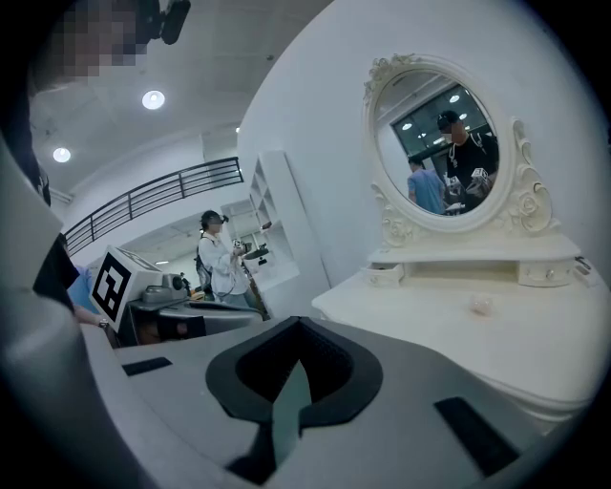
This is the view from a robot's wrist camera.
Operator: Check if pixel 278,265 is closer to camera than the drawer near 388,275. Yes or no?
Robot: No.
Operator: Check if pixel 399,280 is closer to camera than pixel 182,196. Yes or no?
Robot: Yes.
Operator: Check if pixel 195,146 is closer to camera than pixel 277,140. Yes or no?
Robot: No.
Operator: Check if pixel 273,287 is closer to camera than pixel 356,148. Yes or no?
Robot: No.
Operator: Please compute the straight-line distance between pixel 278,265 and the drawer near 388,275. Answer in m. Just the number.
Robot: 1.5
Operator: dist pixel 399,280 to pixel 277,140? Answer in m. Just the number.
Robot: 1.6
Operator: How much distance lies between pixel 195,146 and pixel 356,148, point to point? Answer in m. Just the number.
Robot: 4.8
